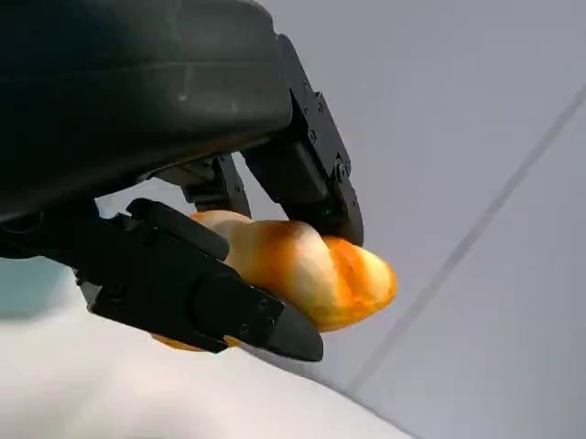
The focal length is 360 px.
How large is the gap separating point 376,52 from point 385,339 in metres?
0.350

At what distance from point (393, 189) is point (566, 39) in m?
0.256

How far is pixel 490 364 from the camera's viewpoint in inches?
17.66

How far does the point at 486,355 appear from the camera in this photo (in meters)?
0.448

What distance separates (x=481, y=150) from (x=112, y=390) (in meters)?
0.441

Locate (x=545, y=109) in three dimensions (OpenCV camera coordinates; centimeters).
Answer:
(28.7, -13.0, 41.4)

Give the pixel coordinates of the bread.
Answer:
[311,269]

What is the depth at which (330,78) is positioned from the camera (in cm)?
42.2

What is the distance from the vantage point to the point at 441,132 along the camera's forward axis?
1.393 feet

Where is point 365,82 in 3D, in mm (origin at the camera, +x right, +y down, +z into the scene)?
(79, -163, 421)

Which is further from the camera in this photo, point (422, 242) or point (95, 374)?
point (422, 242)

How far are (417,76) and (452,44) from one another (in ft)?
0.173

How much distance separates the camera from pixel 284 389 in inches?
15.41

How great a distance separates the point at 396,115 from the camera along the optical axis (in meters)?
0.425

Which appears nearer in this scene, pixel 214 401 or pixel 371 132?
pixel 214 401

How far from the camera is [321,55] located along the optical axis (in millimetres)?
419

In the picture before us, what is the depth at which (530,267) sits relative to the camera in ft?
1.420
